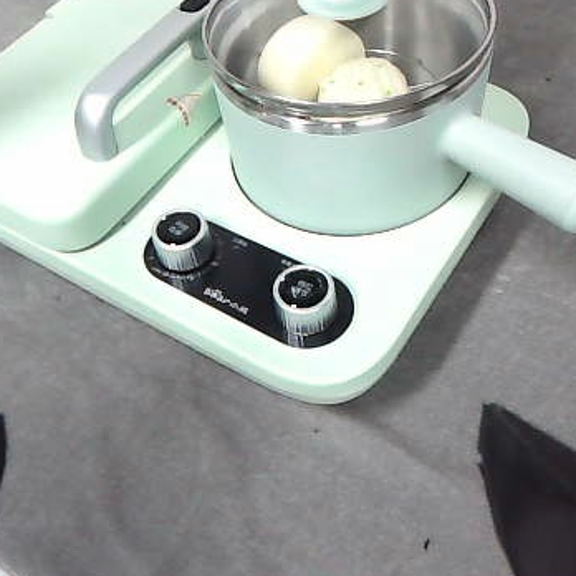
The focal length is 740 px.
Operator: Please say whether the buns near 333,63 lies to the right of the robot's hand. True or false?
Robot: true
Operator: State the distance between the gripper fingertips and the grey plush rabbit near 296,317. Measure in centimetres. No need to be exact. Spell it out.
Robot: not in view
